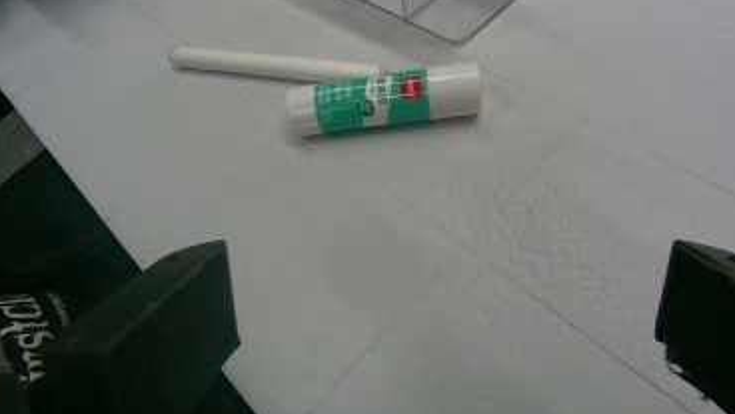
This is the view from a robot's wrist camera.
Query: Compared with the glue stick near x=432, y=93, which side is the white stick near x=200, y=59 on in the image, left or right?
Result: left
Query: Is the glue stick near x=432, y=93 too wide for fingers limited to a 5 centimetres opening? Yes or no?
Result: no
